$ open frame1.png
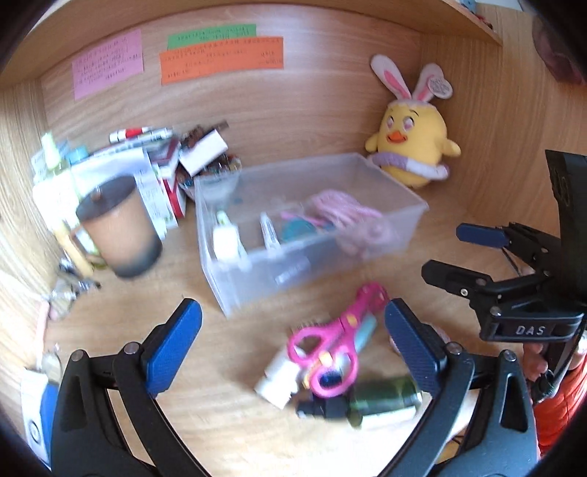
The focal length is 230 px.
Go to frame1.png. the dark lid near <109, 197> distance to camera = 184 millimeters
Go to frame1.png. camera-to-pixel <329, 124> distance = 415 millimeters
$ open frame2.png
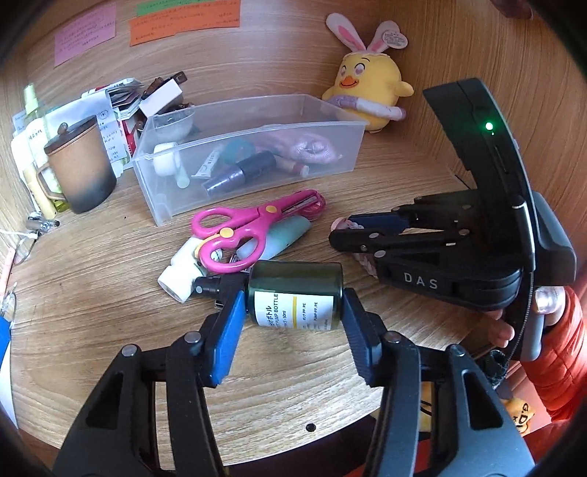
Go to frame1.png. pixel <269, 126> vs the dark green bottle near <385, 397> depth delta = 260 millimeters
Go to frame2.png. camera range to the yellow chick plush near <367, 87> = 325 millimeters
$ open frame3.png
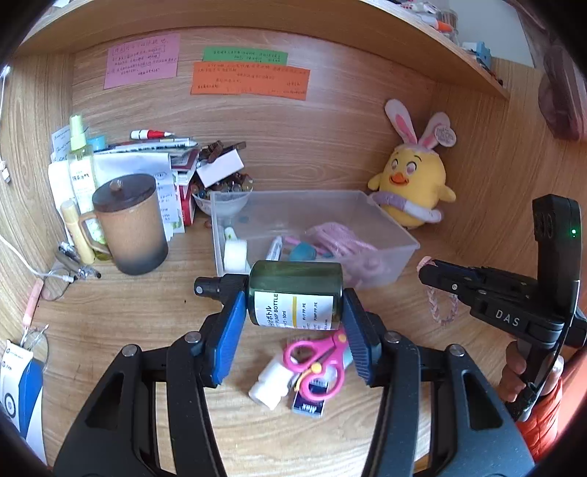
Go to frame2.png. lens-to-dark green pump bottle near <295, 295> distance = 114 millimeters
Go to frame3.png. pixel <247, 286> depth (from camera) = 120 millimeters
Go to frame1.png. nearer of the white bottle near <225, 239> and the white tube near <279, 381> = The white tube
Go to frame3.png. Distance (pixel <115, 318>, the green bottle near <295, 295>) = 239 millimeters
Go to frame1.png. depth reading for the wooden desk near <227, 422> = 137 millimeters
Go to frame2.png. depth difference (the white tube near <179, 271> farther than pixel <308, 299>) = 24 millimeters
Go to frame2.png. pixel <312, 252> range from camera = 191 millimeters
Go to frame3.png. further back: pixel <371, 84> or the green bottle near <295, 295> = Pixel <371, 84>
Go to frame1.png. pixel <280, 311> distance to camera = 225 millimeters
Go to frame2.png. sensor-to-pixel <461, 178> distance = 320 millimeters
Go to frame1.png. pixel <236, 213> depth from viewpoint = 340 millimeters
